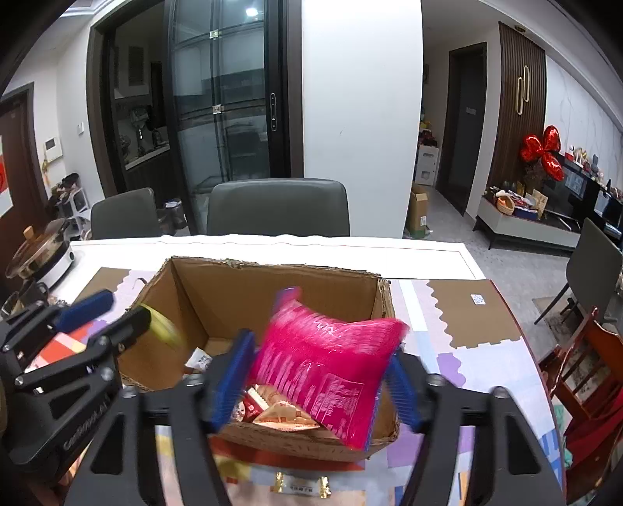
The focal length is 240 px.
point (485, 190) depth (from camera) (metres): 1.85
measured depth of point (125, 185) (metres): 1.41
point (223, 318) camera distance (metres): 0.29
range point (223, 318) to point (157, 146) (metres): 3.21
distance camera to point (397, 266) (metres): 0.48
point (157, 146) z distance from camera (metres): 2.29
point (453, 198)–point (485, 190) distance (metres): 0.82
